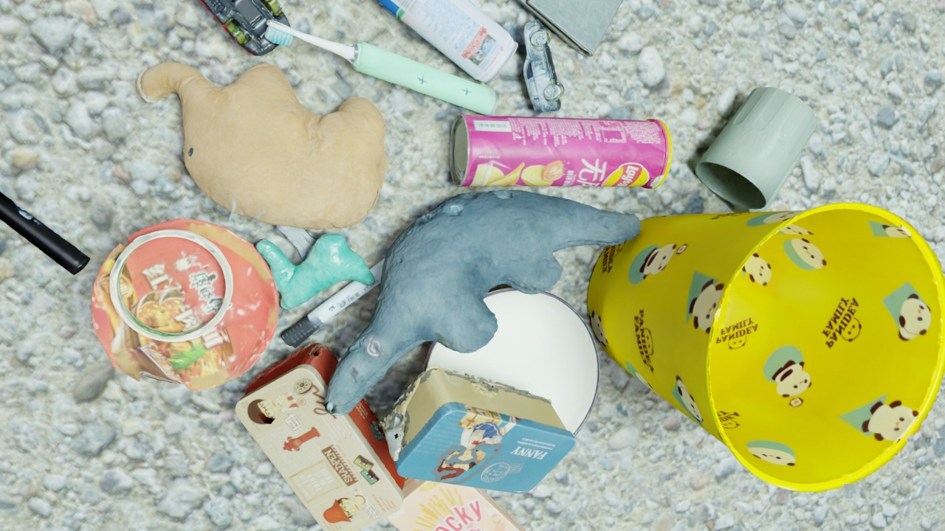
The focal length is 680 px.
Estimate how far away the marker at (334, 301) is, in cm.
66.0
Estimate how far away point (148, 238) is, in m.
0.508
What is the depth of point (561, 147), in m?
0.635
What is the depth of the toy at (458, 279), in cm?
63.8
